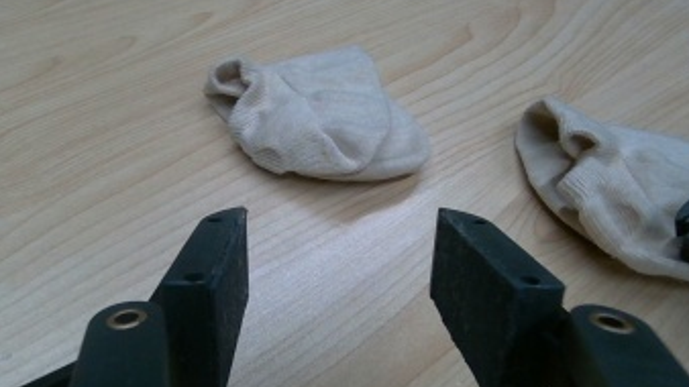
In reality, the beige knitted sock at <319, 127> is 81 millimetres wide.
